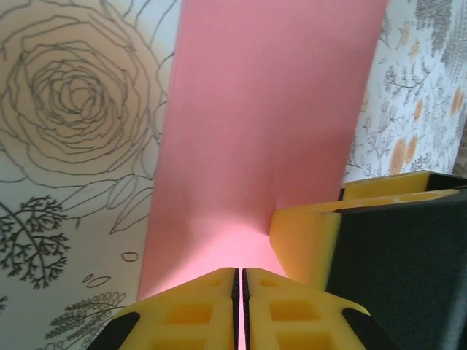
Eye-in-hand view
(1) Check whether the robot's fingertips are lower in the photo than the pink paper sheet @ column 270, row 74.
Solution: Yes.
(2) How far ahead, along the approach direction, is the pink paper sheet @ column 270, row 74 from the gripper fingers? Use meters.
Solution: 0.045 meters.
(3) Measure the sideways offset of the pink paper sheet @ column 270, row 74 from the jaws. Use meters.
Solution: 0.011 meters right.
